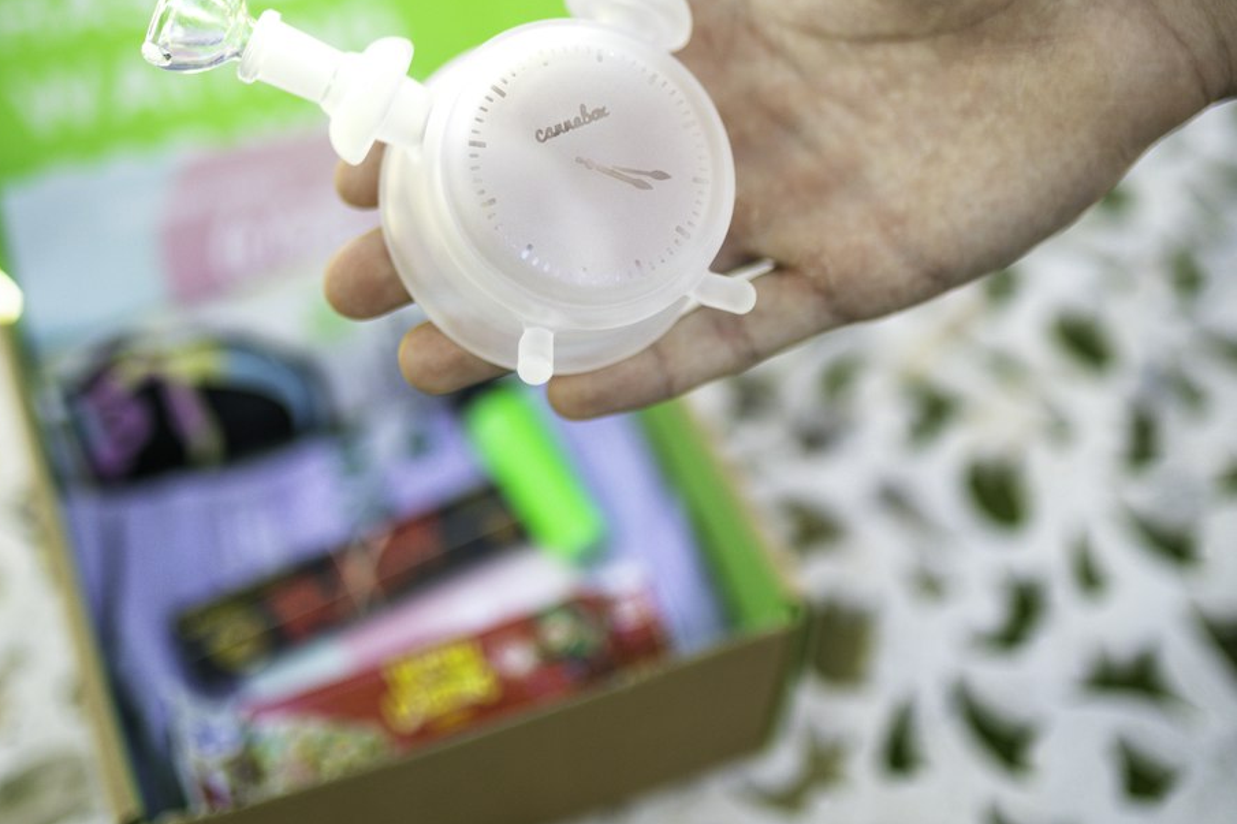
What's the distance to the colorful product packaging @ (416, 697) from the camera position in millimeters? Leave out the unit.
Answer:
537
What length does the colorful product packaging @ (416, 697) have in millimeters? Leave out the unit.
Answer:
134
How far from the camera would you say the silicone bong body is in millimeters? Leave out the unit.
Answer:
459
